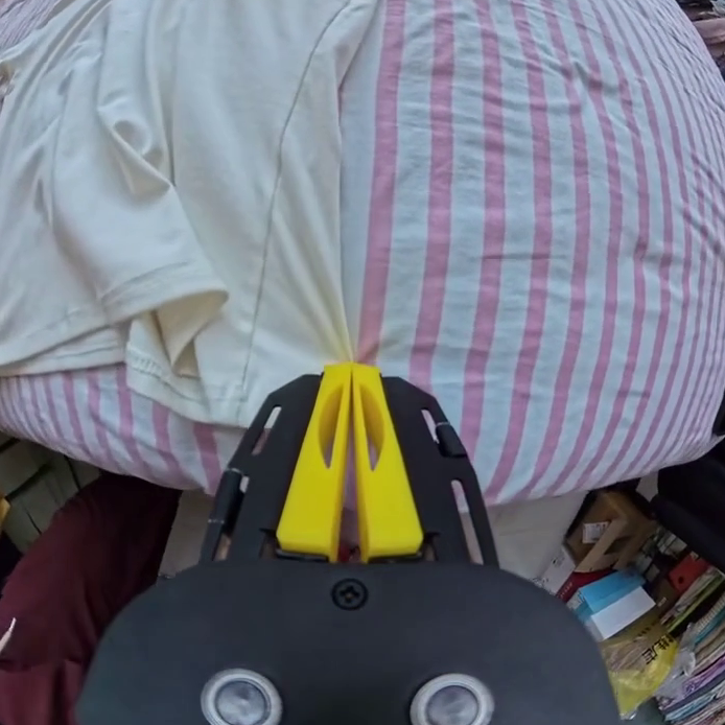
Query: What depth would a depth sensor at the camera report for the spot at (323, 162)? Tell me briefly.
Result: 0.152 m.
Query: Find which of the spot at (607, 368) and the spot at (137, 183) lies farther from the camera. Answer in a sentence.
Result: The spot at (607, 368) is further.
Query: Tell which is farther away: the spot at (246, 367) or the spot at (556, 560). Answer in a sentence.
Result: The spot at (556, 560) is the more distant one.
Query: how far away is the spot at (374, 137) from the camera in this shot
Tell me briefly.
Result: Close to 0.154 m.
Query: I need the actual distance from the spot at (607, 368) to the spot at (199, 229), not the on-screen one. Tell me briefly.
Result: Just about 0.312 m.
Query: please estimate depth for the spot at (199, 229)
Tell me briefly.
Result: Close to 0.153 m.
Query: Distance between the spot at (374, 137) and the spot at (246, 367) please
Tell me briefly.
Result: ~0.168 m
